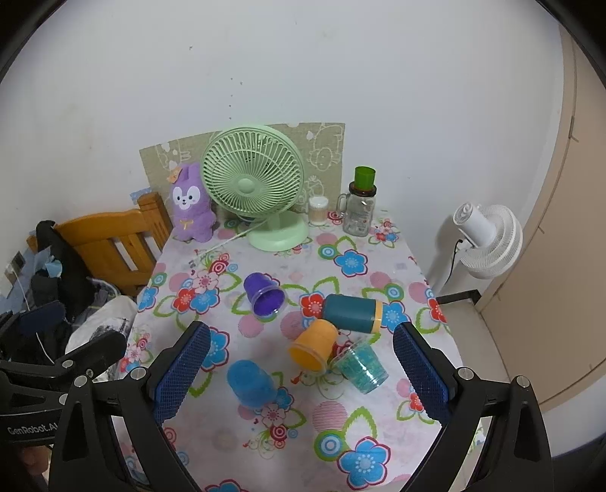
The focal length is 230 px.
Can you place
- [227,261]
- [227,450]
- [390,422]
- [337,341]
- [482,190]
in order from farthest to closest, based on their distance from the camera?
[482,190], [227,261], [337,341], [390,422], [227,450]

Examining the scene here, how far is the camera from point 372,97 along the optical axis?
0.494 metres

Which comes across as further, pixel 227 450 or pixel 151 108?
pixel 151 108

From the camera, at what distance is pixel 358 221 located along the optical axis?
23.59 inches

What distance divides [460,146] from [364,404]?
2.640 ft

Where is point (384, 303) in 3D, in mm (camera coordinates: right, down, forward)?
(180, 96, 475)

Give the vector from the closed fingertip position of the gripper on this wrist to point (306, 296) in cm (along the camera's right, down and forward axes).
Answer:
(1.2, 4.4, 37.0)

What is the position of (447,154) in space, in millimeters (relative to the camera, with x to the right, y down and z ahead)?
(491, -348, 611)

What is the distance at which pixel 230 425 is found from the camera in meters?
0.302

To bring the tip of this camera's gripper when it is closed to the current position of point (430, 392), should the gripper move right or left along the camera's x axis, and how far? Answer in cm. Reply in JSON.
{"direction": "right", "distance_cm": 4.8}

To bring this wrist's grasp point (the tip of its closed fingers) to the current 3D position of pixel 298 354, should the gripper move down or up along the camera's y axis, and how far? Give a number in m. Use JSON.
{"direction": "down", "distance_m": 0.126}

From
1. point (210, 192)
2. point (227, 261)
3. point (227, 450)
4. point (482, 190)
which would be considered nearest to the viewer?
point (227, 450)

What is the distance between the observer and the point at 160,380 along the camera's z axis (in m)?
0.065

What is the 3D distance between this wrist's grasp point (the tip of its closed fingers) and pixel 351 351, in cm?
24.2

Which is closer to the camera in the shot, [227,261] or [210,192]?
[210,192]

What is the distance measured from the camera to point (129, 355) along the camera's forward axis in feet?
1.236

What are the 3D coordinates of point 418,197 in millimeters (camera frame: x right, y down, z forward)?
(411, -214, 725)

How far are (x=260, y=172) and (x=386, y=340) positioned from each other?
39.8 cm

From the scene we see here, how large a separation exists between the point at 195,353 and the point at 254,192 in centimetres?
38.7

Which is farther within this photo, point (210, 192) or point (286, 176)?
point (210, 192)

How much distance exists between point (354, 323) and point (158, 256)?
762 mm

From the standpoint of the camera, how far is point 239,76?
1.416 feet

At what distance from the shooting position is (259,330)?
1.441ft

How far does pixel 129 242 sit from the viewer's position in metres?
0.686

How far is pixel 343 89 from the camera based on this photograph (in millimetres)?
480

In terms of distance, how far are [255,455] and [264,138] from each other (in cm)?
53.5

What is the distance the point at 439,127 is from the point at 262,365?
2.619 ft
